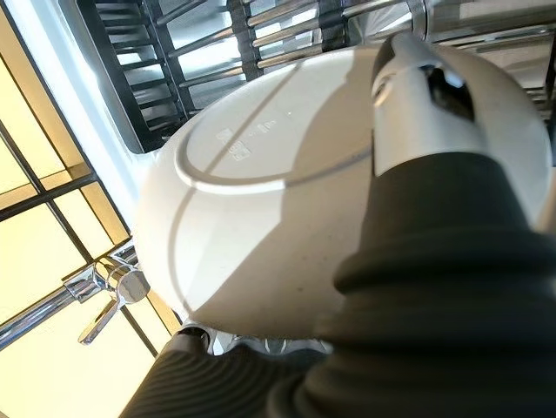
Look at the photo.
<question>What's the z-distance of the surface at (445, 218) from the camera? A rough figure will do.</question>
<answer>2 inches</answer>
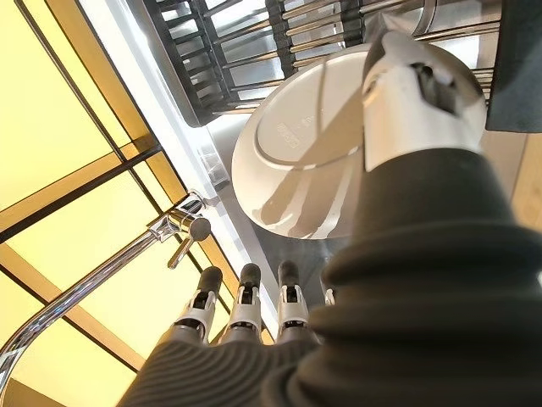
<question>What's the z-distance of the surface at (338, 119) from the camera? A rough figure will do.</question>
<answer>8 inches</answer>
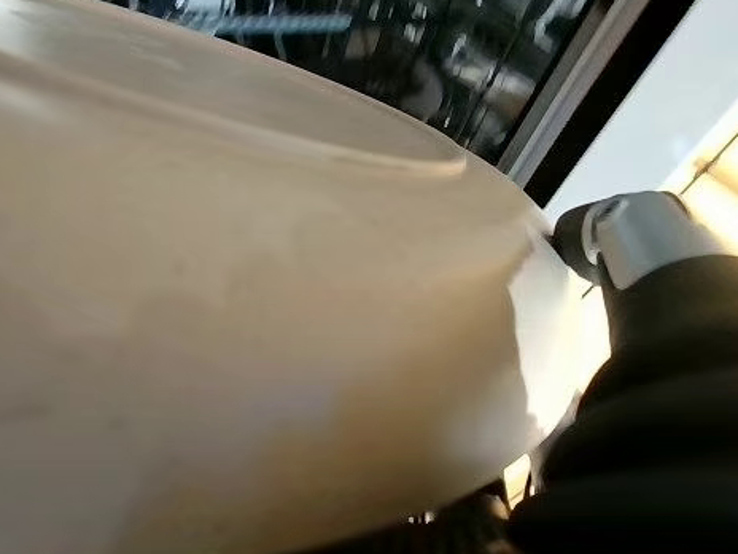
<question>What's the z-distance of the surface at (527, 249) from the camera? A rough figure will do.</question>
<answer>4 inches</answer>
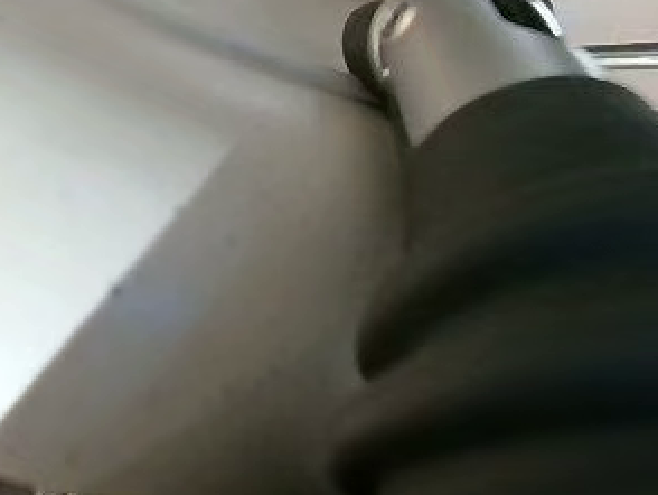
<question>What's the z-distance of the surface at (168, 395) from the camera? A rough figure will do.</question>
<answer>3 inches</answer>
